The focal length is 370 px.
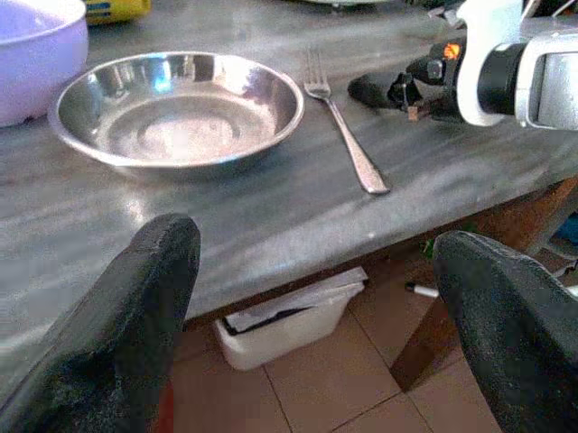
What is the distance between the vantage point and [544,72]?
0.701ft

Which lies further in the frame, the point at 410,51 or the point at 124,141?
the point at 410,51

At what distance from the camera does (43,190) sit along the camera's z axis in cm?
21.0

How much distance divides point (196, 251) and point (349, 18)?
0.50m

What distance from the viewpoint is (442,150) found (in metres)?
0.27

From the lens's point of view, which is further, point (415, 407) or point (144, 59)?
point (415, 407)

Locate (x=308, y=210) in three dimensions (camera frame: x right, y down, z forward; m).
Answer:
(0.009, -0.003, 0.216)

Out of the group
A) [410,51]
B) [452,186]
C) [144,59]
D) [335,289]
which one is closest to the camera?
[452,186]

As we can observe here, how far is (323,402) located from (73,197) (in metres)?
0.77

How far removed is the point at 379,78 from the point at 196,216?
0.19 metres

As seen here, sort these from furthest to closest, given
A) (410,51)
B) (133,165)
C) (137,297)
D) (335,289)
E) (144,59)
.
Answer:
(335,289)
(410,51)
(144,59)
(133,165)
(137,297)

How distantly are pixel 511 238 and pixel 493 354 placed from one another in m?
0.48

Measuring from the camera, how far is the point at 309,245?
7.83 inches

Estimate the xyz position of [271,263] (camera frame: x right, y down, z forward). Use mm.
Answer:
(-11, 25, 189)

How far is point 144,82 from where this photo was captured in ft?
0.91

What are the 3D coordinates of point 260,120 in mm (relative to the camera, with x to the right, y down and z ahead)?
(-24, -72, 277)

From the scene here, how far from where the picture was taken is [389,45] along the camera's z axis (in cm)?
43.1

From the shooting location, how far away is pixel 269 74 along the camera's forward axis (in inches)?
11.25

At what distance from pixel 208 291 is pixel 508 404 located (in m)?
0.13

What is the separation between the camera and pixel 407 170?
0.816 feet

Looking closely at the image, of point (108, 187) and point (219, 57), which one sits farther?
point (219, 57)

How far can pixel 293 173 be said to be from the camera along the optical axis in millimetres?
240

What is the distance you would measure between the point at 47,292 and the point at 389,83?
259mm
